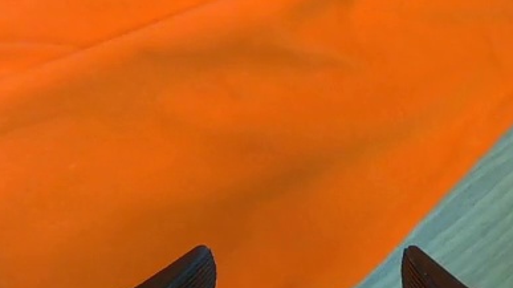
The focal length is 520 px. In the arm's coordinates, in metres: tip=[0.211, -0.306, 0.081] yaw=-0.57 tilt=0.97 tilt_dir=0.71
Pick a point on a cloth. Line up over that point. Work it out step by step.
Cloth: at (257, 65)
Spot straight below the gripper: (247, 238)
Gap right in the image ~ 0.003 m
Gap up in the image ~ 0.072 m
Image right, in the arm's axes = (cos(yaw), sin(yaw)) = (cos(-0.57), sin(-0.57)) = (0.842, -0.540)
Image up, in the arm's axes = (-sin(yaw), cos(yaw)) = (0.540, 0.842)
Move = gap right * image right + gap up * image up = 0.003 * (0.842, -0.540) + 0.072 * (0.540, 0.842) = (0.041, 0.059) m
New position = tip + move = (0.211, -0.306) + (0.041, 0.059) = (0.252, -0.247) m
Length of the move = sqrt(0.041**2 + 0.059**2) = 0.072 m
Lined up before the move (within 0.02 m)? 0.072 >= 0.02, so no
